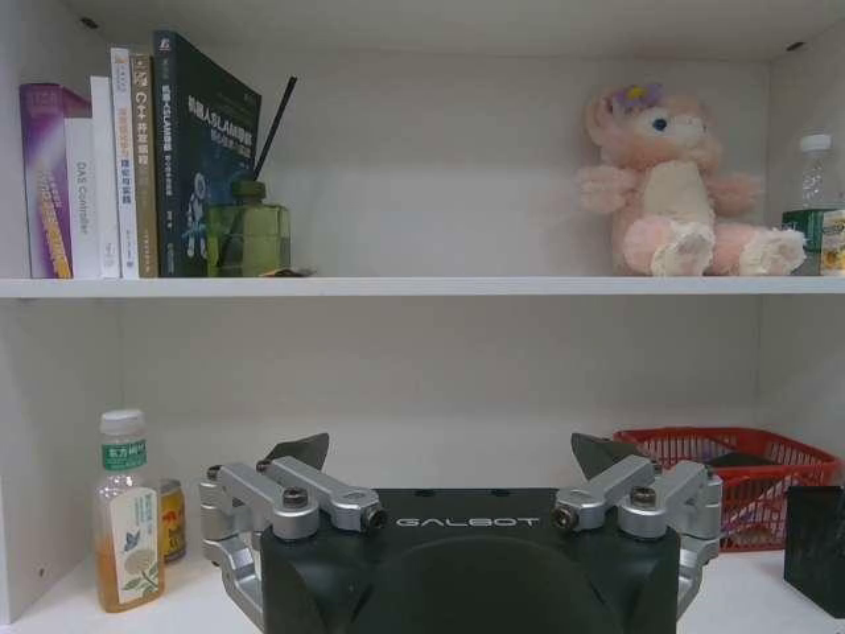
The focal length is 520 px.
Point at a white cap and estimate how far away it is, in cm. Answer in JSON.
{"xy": [119, 422], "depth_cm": 54.3}
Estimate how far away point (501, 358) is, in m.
0.785
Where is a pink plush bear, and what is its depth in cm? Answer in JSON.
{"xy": [664, 194], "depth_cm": 66.2}
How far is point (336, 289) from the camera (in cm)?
51.7
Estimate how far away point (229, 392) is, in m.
0.761
